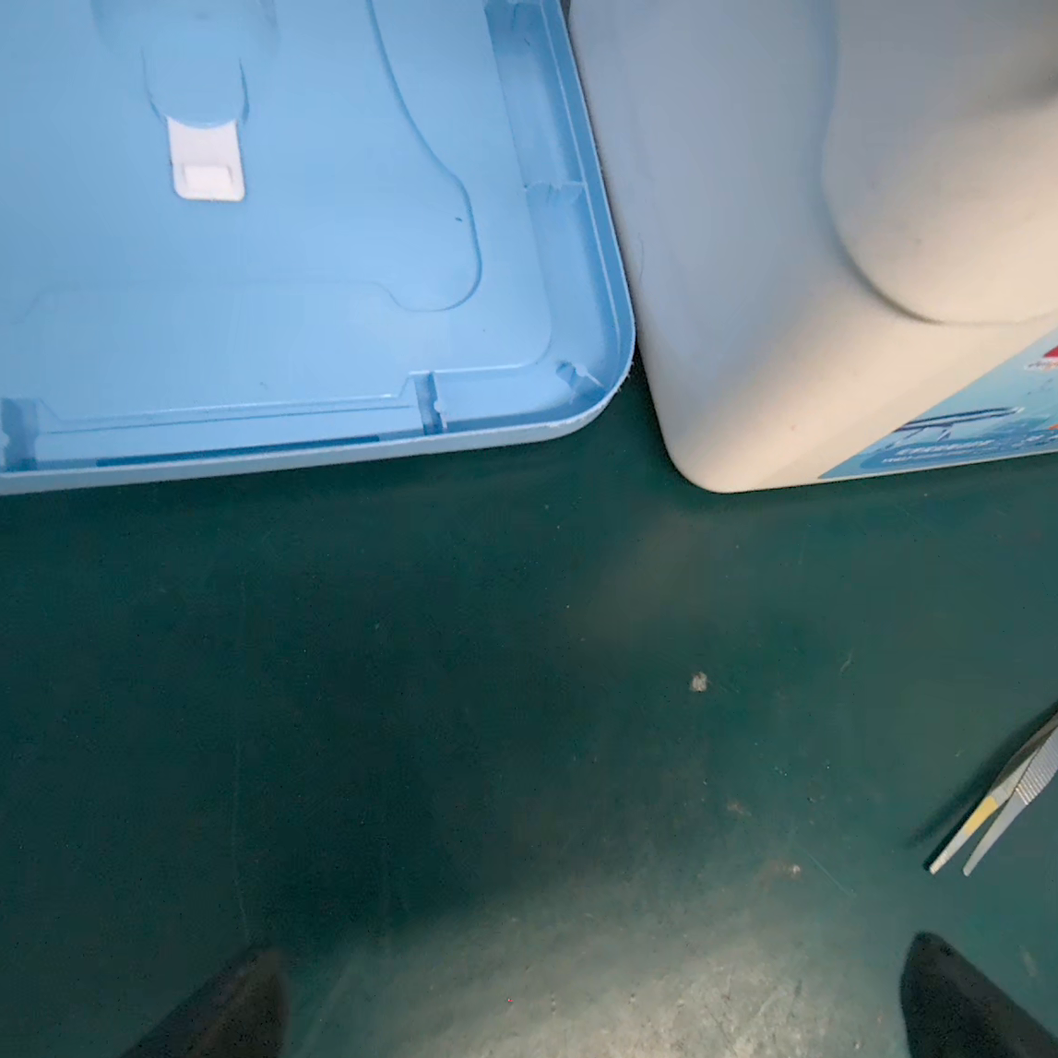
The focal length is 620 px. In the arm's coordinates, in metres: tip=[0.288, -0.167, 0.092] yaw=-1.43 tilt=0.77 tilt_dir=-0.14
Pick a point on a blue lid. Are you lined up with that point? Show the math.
Blue lid: pixel (105, 240)
Going straight down, the gripper lands at: (508, 866)
Gap right in the picture ≈ -0.118 m
Gap up in the picture ≈ 0.157 m
Picture right, in the arm's axes = (cos(yaw), sin(yaw)) = (cos(-1.43), sin(-1.43)) = (0.140, -0.990)
Picture up, in the arm's axes = (-sin(yaw), cos(yaw)) = (0.990, 0.140)
Move = gap right × picture right + gap up × picture up = -0.118 × (0.140, -0.990) + 0.157 × (0.990, 0.140) = (0.139, 0.139) m
New position = tip + move = (0.288, -0.167) + (0.139, 0.139) = (0.427, -0.028) m
Length of the move = √(0.139² + 0.139²) = 0.197 m
Lined up (within 0.02 m)? 0.197 ≥ 0.02, so no
